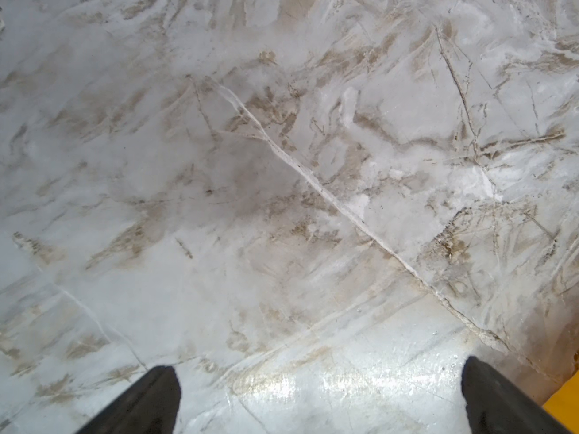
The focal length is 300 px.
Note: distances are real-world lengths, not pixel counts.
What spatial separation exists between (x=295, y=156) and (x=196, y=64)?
3.78 inches

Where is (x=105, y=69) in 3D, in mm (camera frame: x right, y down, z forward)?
(-130, -99, 227)

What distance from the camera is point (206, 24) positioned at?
0.227 meters

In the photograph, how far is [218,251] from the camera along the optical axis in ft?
0.734

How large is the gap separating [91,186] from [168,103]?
0.250ft

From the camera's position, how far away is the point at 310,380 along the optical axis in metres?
0.221

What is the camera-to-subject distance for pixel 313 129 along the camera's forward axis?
0.225 m

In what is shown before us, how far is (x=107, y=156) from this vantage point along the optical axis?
22.6 cm

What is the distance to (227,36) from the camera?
227 millimetres

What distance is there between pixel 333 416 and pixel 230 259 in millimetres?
132

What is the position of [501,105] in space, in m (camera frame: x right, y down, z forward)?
(0.174, -0.086, 0.226)

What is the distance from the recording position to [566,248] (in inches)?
8.78

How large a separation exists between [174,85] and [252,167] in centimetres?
7.9

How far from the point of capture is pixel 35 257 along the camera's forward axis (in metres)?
0.225

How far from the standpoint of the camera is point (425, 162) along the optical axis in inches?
8.84

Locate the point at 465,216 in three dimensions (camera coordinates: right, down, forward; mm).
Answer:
(141, 0, 223)

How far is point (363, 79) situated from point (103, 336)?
256mm

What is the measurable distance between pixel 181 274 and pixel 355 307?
12.8 cm
